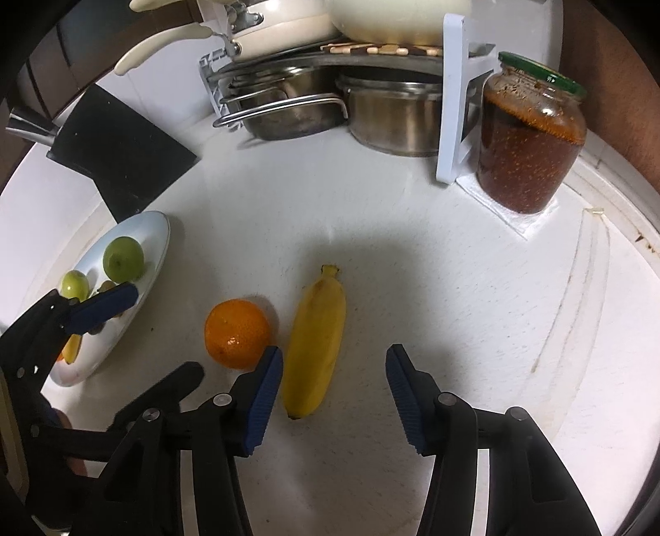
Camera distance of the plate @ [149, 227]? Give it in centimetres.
24.9 centimetres
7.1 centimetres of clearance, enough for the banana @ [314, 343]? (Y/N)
Y
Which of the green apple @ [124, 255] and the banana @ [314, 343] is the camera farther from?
The green apple
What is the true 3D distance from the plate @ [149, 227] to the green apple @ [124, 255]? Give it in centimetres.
7.1 centimetres
